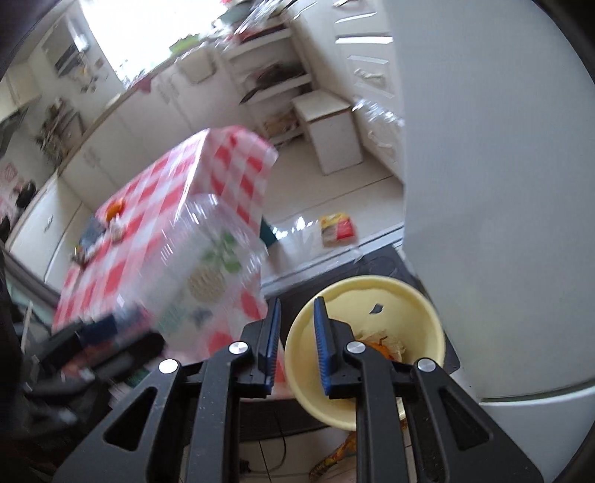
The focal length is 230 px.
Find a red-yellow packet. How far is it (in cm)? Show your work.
Position in the image: (337, 227)
Endpoints: (321, 231), (352, 224)
Span in the image = sqrt((352 - 321)^2 + (231 - 224)^2) = 32 px
Real span ≈ 10.4 cm
Depth = focal length * real span / span in the image = 230 * 10.4 / 32 = 74.8 cm
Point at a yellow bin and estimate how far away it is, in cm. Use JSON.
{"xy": [408, 317], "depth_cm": 32.8}
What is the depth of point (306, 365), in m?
0.332
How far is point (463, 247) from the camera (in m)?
0.246
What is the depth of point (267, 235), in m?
0.757
